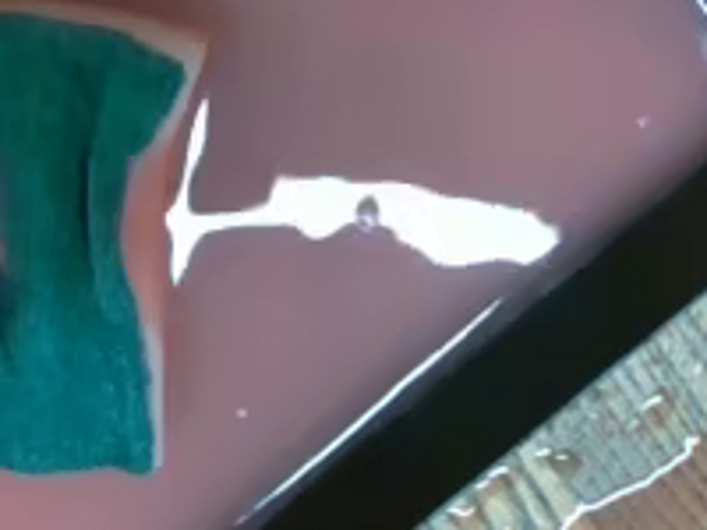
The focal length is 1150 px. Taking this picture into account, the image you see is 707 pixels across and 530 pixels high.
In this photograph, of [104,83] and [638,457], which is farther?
[638,457]

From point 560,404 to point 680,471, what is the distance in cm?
7.6

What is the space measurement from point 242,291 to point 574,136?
8.3cm

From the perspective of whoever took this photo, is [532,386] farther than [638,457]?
No

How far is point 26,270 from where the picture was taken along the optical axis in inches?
8.60

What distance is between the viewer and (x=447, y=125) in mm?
255

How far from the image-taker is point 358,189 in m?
0.25

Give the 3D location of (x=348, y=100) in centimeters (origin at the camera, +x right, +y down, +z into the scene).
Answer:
(-0.1, -3.6, 24.9)

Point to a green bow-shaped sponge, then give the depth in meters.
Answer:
[51, 242], 0.218 meters

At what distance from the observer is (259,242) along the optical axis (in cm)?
25.2

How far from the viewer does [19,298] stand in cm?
22.0

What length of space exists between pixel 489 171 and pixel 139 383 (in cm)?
9.1

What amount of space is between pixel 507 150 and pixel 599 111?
23 mm

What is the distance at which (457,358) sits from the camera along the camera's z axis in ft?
0.88

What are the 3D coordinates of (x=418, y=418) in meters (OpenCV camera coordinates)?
(0.015, 0.035, 0.264)

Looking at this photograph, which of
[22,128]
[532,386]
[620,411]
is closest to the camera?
[22,128]

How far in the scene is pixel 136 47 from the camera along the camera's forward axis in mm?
211

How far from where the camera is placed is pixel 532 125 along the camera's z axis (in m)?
0.26
